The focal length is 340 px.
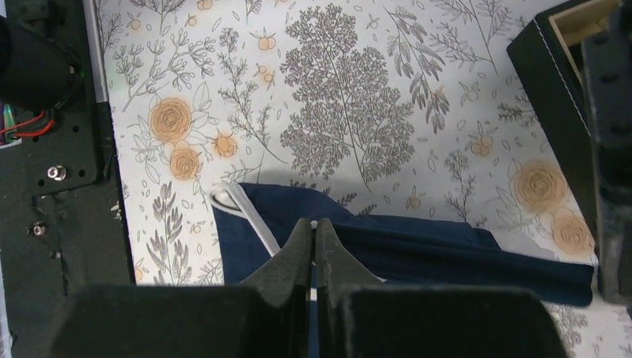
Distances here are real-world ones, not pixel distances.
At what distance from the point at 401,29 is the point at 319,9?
0.07 meters

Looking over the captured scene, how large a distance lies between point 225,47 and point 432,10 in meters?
0.17

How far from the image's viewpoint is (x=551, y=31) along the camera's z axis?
0.21 m

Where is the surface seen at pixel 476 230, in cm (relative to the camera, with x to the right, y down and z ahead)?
(12.0, 3.9, 25.2)

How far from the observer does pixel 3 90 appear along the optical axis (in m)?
0.25

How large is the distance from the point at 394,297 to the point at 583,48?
10.4cm

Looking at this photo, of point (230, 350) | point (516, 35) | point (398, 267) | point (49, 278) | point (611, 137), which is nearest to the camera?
point (230, 350)

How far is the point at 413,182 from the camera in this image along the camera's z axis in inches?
10.40

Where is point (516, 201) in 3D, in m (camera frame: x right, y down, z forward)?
(0.151, 0.017, 0.253)

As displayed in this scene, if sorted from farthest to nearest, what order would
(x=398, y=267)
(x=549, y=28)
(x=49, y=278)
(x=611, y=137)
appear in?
(x=49, y=278) > (x=549, y=28) > (x=398, y=267) > (x=611, y=137)

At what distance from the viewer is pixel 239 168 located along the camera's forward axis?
0.928 feet

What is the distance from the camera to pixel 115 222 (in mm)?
293

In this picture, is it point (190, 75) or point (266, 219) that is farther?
point (190, 75)

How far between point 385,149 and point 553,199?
12.8cm

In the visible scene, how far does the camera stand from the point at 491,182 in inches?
10.10

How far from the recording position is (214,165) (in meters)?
0.29

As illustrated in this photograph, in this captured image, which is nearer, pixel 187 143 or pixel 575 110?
pixel 575 110

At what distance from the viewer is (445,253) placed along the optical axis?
0.552 feet

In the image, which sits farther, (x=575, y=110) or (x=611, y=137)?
(x=575, y=110)

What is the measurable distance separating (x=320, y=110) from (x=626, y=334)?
0.28 m

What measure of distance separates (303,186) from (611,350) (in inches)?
9.88

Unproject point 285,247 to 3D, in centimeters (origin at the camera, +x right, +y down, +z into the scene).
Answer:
(-1.0, 2.1, 10.7)

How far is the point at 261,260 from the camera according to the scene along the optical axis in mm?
273
